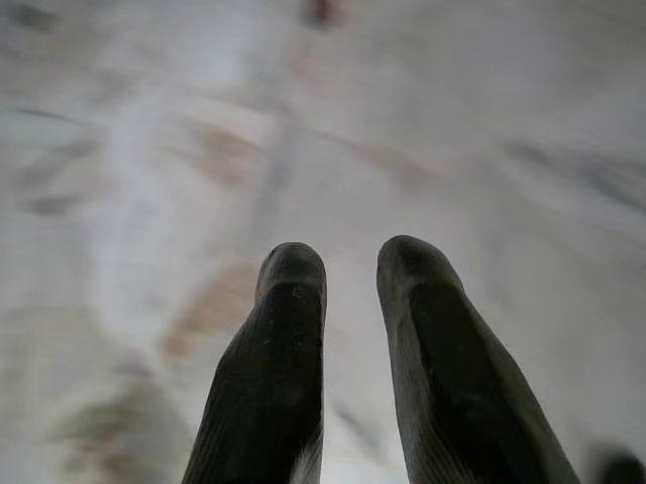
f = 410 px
(1) distance from camera to the spot at (233,231), in millimetres?
Solution: Maybe 893 millimeters.
(2) Verify: the spot at (82,350) has smaller depth from the camera than the spot at (491,149).
Solution: no
(3) Estimate depth: the spot at (638,122). I need it in millimetres.
Solution: Approximately 783 millimeters.
